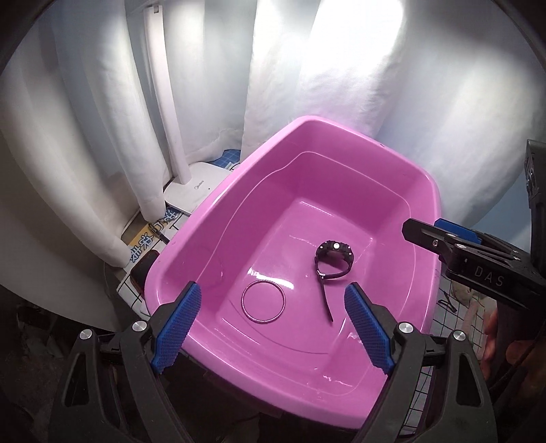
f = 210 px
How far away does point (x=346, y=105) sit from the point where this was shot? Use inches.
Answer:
10.6 inches
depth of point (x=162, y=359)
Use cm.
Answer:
6.1 centimetres
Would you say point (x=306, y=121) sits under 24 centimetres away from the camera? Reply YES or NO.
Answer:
NO
